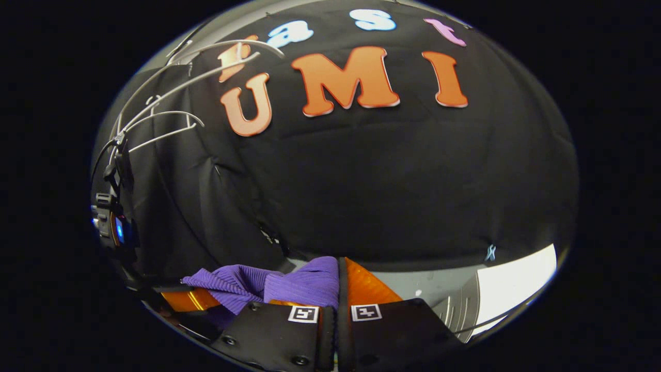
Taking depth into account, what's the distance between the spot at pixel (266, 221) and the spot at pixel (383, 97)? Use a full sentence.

A string stretched from the spot at pixel (266, 221) to the spot at pixel (383, 97) would measure 1.079 metres.

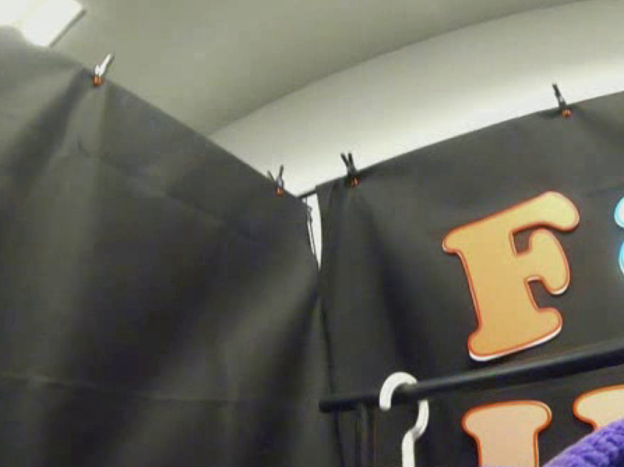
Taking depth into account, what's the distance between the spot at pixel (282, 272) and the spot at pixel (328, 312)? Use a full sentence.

A string stretched from the spot at pixel (282, 272) to the spot at pixel (328, 312) would measure 0.145 metres.

